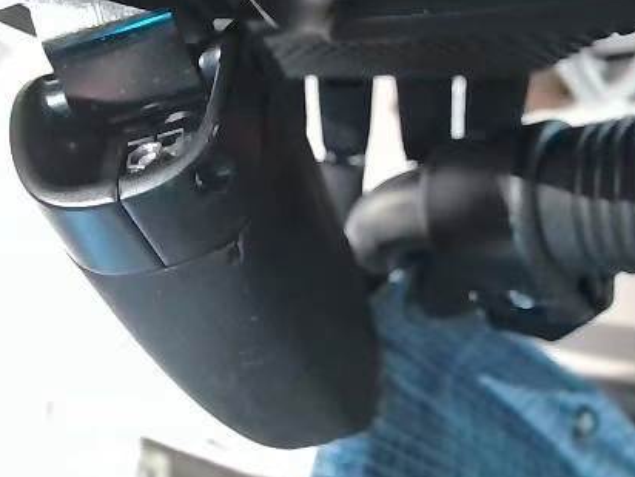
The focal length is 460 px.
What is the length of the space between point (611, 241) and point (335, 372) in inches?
1.77

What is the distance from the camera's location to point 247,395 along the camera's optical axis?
71 mm

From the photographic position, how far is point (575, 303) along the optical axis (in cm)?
8.2

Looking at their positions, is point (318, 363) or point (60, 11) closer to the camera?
point (60, 11)

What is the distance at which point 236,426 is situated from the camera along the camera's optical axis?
76 mm

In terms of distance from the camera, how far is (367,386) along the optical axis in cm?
8.2

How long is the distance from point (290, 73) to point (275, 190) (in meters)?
0.024

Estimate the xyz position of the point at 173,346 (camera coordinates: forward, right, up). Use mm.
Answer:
(63, -19, -14)

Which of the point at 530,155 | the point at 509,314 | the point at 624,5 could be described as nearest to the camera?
the point at 624,5

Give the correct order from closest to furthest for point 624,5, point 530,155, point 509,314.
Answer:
point 624,5
point 530,155
point 509,314

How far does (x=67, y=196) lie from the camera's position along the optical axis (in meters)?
0.047

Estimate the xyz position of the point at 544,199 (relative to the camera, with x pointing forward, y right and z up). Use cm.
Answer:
(6.8, 3.4, 0.6)

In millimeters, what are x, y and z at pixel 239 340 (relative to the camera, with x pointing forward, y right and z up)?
(63, -10, -13)

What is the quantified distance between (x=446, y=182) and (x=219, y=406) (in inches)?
1.97

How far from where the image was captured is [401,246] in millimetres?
83

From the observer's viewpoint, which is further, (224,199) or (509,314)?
(509,314)

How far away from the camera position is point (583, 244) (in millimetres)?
67

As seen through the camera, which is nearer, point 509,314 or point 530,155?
point 530,155

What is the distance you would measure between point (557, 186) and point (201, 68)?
2.00 inches

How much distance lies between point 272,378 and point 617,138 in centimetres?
5.8

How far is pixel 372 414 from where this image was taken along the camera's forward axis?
0.087 metres

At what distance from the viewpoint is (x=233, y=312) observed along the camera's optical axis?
2.33 inches

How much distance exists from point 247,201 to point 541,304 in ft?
0.211
